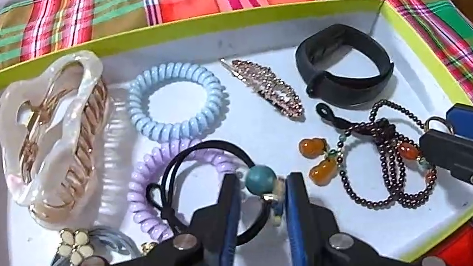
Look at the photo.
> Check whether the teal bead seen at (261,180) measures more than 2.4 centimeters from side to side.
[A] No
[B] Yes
A
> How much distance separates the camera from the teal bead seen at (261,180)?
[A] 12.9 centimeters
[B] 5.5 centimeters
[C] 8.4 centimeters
A
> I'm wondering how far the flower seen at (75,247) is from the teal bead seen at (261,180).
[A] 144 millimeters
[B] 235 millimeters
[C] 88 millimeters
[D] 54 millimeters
C
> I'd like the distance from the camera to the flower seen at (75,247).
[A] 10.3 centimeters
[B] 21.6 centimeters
A
